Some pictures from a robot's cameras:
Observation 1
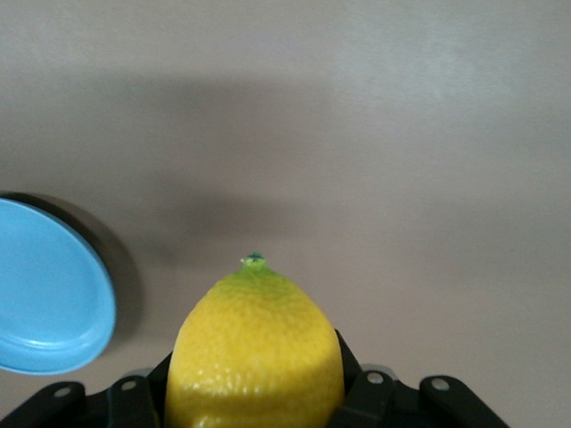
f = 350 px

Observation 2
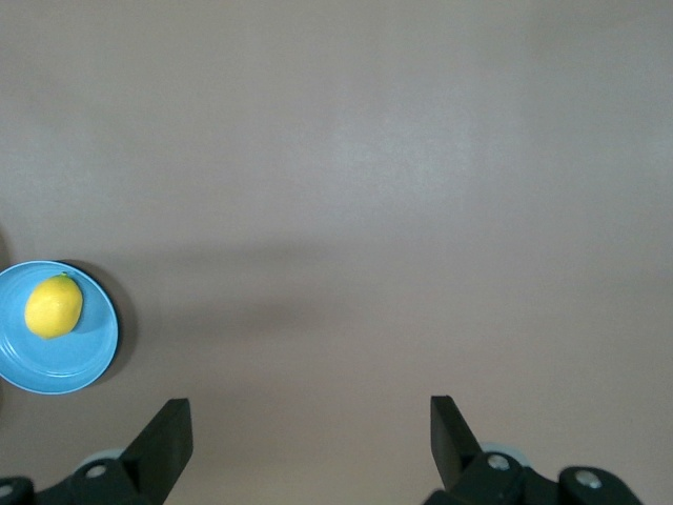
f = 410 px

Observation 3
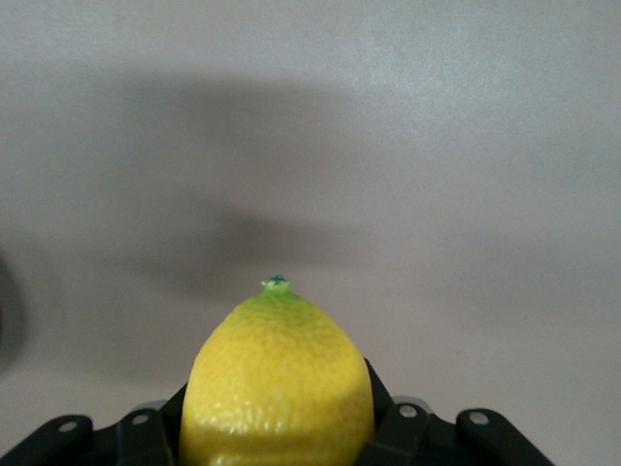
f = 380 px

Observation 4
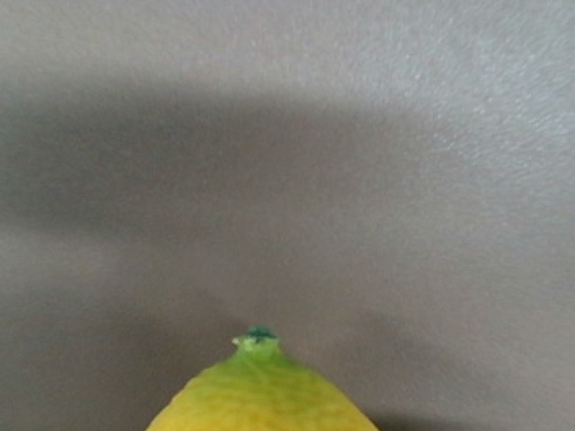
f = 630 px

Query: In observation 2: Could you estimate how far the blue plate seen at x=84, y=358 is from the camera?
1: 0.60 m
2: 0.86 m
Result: 1
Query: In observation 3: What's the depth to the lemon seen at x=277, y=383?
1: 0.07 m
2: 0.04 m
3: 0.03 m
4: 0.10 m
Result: 4
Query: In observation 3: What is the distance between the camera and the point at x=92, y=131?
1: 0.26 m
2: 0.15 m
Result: 1
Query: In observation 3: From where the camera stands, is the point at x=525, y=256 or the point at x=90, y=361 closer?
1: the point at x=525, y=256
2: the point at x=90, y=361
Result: 1
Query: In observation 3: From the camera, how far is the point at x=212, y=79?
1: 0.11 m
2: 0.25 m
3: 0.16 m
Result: 2
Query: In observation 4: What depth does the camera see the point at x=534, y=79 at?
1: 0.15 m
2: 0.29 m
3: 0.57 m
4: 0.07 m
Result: 1
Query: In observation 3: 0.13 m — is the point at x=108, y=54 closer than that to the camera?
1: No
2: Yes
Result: 1
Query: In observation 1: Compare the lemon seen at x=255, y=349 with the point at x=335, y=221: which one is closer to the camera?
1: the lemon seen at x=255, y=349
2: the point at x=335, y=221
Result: 1
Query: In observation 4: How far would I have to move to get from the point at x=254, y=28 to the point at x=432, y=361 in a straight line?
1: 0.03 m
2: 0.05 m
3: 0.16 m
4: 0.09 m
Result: 4
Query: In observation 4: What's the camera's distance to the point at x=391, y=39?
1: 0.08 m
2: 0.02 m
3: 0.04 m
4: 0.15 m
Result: 4
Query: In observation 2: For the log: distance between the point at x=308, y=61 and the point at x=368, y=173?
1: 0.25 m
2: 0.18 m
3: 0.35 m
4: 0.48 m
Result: 2
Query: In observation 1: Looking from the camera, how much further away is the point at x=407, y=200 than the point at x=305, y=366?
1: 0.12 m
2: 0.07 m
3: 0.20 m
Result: 3
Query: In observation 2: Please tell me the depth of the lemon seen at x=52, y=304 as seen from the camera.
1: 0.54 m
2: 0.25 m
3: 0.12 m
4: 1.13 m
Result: 1
